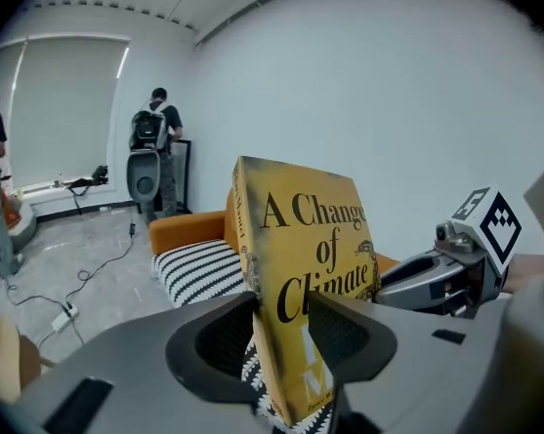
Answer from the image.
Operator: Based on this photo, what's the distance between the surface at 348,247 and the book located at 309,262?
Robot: 5 cm.
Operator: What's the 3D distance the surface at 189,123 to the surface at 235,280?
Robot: 215 cm.
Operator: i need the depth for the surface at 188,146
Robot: 171 cm.
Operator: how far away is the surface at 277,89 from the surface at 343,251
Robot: 114 cm.
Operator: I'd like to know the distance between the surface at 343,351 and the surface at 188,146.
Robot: 224 cm.
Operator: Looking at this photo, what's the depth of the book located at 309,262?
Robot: 11 cm.
